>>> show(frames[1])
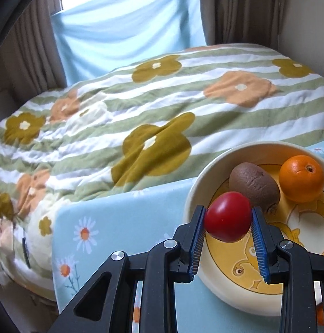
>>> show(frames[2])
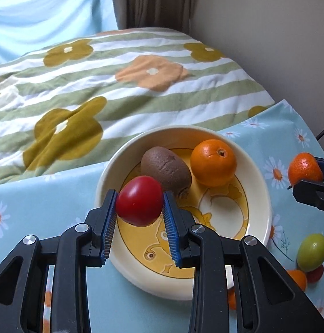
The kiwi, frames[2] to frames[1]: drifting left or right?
right
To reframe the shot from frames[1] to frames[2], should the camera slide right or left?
right
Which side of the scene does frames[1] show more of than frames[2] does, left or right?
left
